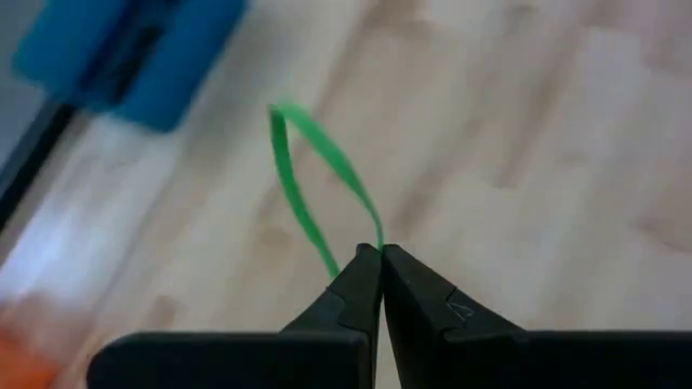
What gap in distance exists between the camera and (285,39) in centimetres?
32.4

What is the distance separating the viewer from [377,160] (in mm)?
288

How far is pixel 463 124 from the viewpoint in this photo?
282 mm

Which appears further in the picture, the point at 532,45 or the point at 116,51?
the point at 116,51

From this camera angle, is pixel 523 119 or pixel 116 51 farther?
pixel 116 51

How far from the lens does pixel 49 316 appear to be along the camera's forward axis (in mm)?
311

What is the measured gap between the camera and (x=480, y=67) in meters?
0.288

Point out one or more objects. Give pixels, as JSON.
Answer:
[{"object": "green rubber band", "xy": [314, 177]}]

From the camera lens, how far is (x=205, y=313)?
0.288m

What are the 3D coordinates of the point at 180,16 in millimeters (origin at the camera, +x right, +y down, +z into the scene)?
(-136, -145, 278)

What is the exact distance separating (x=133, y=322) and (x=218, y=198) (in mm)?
128

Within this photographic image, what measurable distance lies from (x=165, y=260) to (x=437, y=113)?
0.263 metres

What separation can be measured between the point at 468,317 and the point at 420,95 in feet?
0.841

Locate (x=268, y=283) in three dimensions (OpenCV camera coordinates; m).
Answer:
(-0.065, 0.070, 0.284)

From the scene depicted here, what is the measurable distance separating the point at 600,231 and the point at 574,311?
0.061m

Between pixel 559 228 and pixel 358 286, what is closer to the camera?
pixel 358 286

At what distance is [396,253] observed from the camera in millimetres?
97

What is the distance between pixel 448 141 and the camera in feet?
0.923
